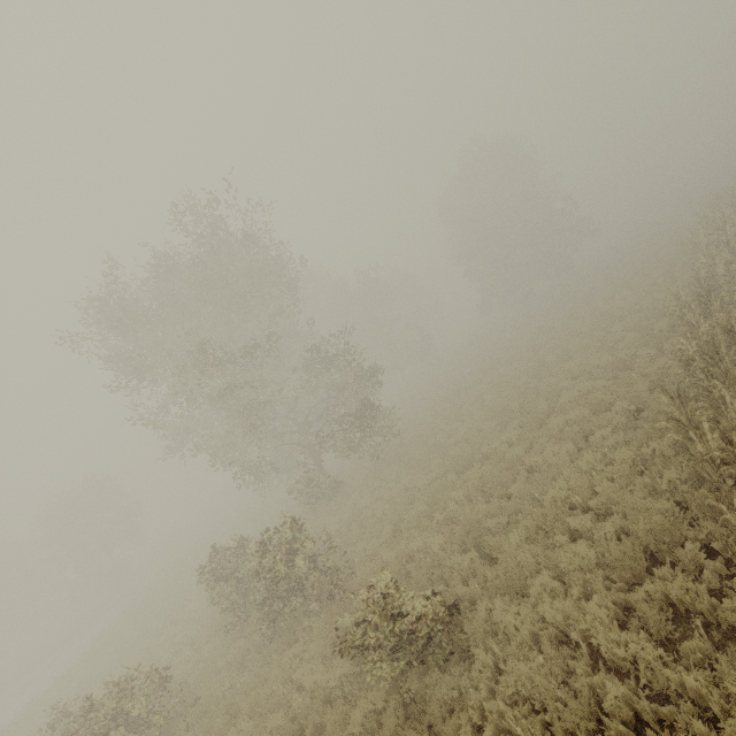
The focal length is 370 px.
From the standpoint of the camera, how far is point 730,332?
29.2 feet

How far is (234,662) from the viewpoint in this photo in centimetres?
1080

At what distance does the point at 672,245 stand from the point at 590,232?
20.3 metres

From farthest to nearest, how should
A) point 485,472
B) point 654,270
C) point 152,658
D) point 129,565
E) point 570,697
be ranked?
point 129,565 > point 654,270 > point 152,658 > point 485,472 > point 570,697

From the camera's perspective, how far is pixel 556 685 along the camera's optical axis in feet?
17.8

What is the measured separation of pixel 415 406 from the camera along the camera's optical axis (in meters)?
28.9

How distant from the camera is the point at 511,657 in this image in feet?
19.1

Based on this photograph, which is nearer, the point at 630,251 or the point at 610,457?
the point at 610,457

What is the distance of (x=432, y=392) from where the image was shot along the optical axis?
29656 millimetres

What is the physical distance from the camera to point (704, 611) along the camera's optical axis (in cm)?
521

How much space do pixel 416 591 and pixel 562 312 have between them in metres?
24.2

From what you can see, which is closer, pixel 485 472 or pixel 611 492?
pixel 611 492

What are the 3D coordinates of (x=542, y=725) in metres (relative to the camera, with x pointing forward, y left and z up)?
(5.32, -2.52, -5.16)

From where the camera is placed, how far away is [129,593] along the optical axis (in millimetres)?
33812

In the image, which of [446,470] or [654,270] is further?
[654,270]

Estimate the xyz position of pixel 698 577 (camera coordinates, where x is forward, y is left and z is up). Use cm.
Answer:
(583, -524, -332)

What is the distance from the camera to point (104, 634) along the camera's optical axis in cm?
2350

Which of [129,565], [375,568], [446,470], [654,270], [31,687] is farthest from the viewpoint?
[129,565]
